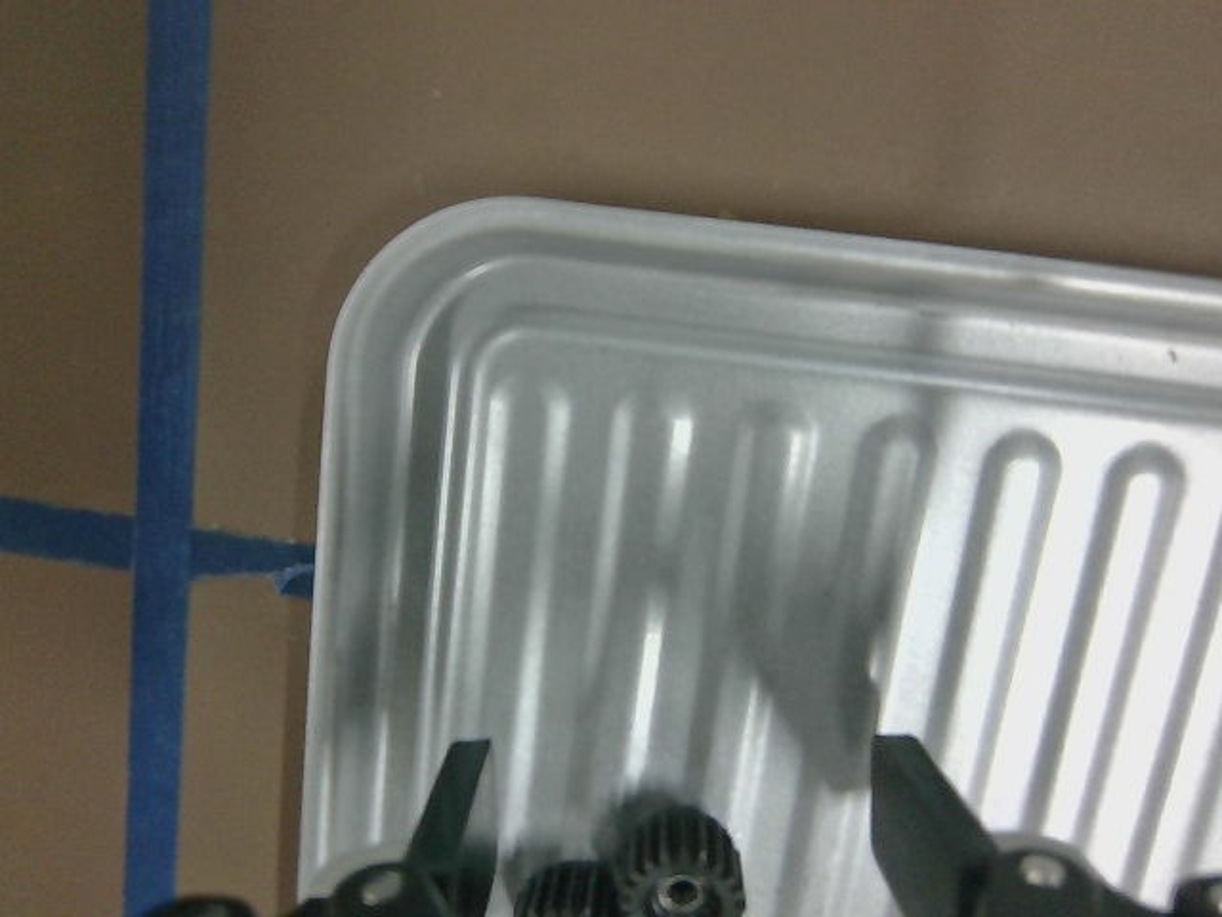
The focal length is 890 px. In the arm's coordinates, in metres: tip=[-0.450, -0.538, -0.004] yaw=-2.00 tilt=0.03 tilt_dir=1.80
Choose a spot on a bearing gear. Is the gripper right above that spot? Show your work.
Bearing gear: at (669, 875)
Spot straight below the gripper: (680, 778)
Offset right in the image ≈ -0.003 m
Offset up in the image ≈ -0.010 m
Image right, in the arm's axes = (cos(yaw), sin(yaw)) = (cos(-2.00), sin(-2.00)) = (-0.416, -0.909)
Image up, in the arm's axes = (-sin(yaw), cos(yaw)) = (0.909, -0.416)
Move = offset right × image right + offset up × image up = -0.003 × (-0.416, -0.909) + (-0.010) × (0.909, -0.416) = (-0.008, 0.007) m
Target = tip + move = (-0.450, -0.538) + (-0.008, 0.007) = (-0.458, -0.531) m
Distance to move = √((-0.008)² + 0.007²) = 0.011 m
Lined up (within 0.02 m)? 0.011 < 0.02, so yes
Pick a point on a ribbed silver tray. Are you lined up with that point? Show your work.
Ribbed silver tray: at (573, 480)
Spot straight below the gripper: (680, 778)
Offset right in the image ≈ -0.018 m
Offset up in the image ≈ 0.056 m
Image right, in the arm's axes = (cos(yaw), sin(yaw)) = (cos(-2.00), sin(-2.00)) = (-0.416, -0.909)
Image up, in the arm's axes = (-sin(yaw), cos(yaw)) = (0.909, -0.416)
Move = offset right × image right + offset up × image up = -0.018 × (-0.416, -0.909) + 0.056 × (0.909, -0.416) = (0.058, -0.007) m
Target = tip + move = (-0.450, -0.538) + (0.058, -0.007) = (-0.392, -0.545) m
Distance to move = √(0.058² + (-0.007)²) = 0.058 m
Lined up (within 0.02 m)? 0.058 ≥ 0.02, so no
